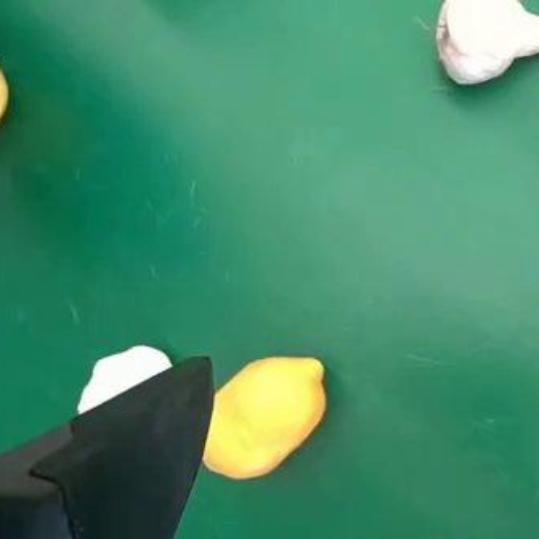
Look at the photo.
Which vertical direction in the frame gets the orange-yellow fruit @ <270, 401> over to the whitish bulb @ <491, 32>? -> Up.
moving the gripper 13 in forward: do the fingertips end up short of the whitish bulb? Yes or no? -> No.
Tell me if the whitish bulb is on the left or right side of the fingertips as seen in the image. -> Right.
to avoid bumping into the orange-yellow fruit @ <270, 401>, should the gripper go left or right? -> Right.
